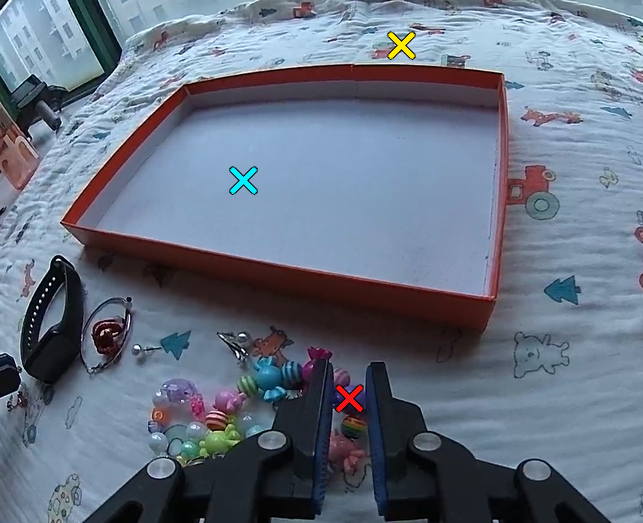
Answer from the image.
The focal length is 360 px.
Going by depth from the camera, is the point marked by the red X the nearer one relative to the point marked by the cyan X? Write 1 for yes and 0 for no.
1

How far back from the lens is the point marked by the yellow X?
The camera is 32.6 cm from the point marked by the yellow X.

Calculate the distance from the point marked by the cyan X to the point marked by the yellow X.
Somewhere around 23.7 cm.

